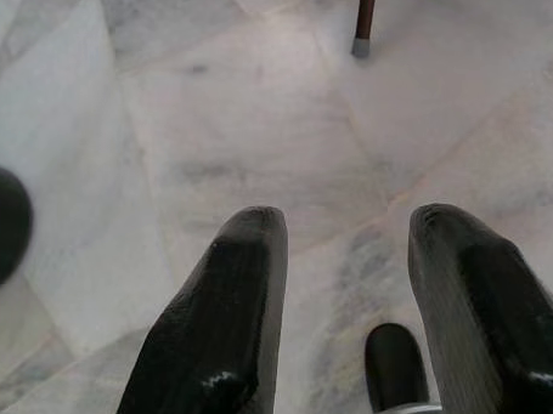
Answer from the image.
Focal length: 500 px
[request] What's the depth to pixel (458, 114) (mm)? Leave out the unit.
[reply] 649
[request] Between pixel (91, 373) and pixel (20, 10), which is nearer the lens?
[reply] pixel (91, 373)
[request] Depth reading at pixel (443, 387) (mm)? Leave out the unit.
[reply] 83
[request] What's the camera's distance to pixel (236, 9) (mm)? Leave out the unit.
[reply] 786
[request] Could you tell me how far apart pixel (320, 24) and pixel (443, 387) really are (mm)? Leave out the unit.
[reply] 725
